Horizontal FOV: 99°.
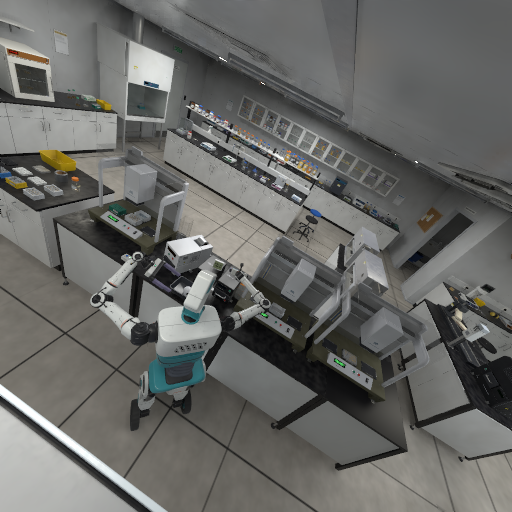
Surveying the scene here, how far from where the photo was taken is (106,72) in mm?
4409

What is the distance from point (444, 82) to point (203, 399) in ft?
8.280

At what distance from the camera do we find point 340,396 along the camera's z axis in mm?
1716

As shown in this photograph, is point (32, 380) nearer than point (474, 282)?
Yes

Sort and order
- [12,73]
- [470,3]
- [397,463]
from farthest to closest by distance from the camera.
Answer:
[12,73] → [397,463] → [470,3]

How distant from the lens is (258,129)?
7398 mm

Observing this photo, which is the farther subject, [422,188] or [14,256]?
[422,188]

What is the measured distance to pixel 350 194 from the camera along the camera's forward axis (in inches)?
284.67

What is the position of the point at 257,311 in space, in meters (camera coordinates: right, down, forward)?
(0.010, 0.377, 1.480)

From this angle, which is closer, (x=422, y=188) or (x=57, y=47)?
(x=57, y=47)

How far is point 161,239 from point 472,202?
21.852 ft

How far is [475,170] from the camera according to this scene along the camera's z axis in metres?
1.214

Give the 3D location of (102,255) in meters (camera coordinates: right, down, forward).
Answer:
(-1.322, -0.004, 1.878)

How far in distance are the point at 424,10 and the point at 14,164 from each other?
3.297 meters

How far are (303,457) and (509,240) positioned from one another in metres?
5.175

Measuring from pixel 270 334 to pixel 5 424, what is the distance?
5.084 ft

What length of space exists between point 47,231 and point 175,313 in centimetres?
186.6

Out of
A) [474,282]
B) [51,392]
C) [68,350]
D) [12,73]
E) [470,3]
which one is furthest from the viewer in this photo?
[474,282]

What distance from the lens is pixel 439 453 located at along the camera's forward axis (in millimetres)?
2635

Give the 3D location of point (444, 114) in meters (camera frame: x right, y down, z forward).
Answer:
(0.475, -0.357, 0.549)

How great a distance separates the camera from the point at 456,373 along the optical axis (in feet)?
8.473

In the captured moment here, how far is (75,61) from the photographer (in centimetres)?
410.0

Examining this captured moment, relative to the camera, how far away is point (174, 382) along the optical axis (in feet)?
4.344
